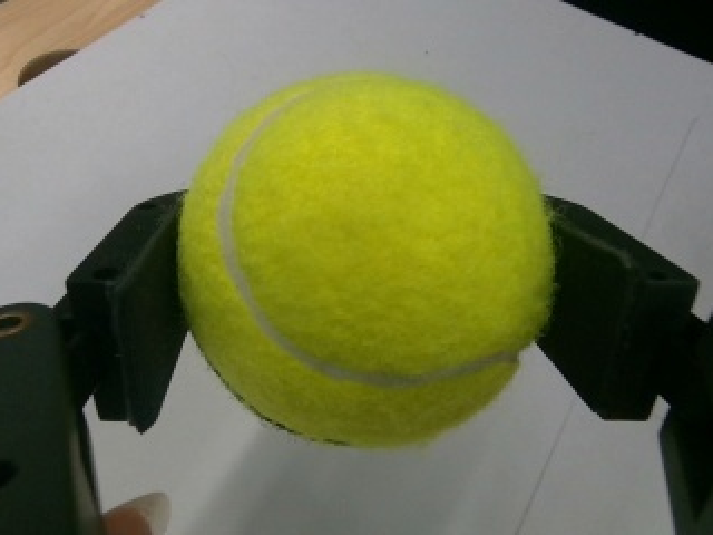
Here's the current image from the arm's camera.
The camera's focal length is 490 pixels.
Q: How wide do my fingers need to spread to hold the tennis ball?
1: 2.8 inches
2: 1.5 inches
A: 1
Q: depth from camera for the tennis ball
1: 5.5 inches
2: 0.9 inches
3: 1.7 inches
4: 3.0 inches
A: 4
